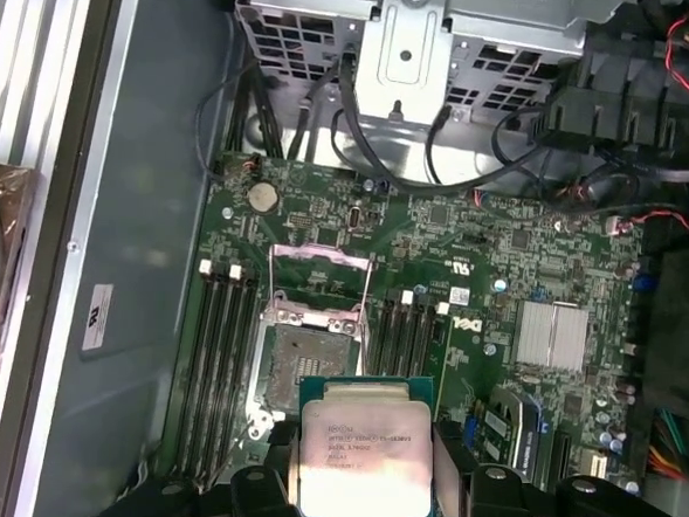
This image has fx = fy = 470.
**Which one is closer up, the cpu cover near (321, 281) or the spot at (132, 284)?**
The spot at (132, 284).

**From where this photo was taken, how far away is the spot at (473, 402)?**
Approx. 31.5 cm.

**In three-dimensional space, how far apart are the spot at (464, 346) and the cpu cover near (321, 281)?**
Approx. 10.8 cm.

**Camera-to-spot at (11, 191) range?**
Approx. 34.1 cm.

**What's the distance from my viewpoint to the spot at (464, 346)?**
Approx. 31.8 cm.

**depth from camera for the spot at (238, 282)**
Approx. 31.7 cm.

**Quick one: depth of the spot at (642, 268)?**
Approx. 31.5 cm.

